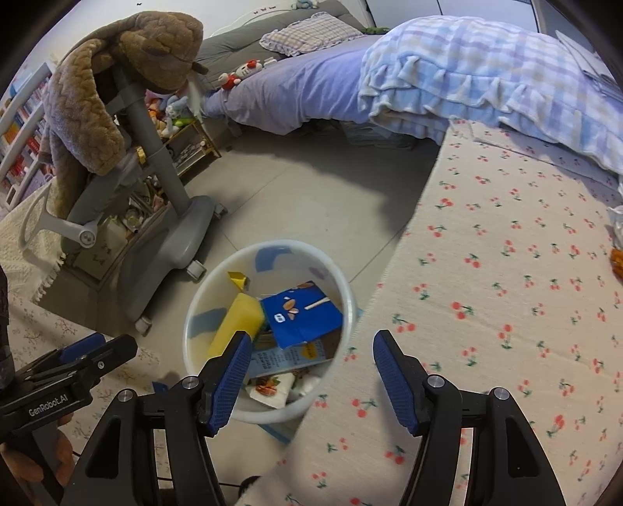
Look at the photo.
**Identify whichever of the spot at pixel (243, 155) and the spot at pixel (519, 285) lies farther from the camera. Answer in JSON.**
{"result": "spot at pixel (243, 155)"}

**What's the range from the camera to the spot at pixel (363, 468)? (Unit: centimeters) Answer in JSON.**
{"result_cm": 11.7}

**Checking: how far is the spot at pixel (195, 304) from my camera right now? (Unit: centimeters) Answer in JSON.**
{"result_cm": 24.8}

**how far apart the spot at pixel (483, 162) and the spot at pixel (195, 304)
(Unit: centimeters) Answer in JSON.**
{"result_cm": 37.9}

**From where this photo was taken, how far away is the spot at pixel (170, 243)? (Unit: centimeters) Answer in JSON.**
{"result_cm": 75.3}

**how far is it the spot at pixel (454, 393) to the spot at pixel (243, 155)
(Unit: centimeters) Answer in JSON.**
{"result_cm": 141.9}

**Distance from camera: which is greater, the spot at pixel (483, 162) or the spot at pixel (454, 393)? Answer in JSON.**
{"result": "spot at pixel (483, 162)"}

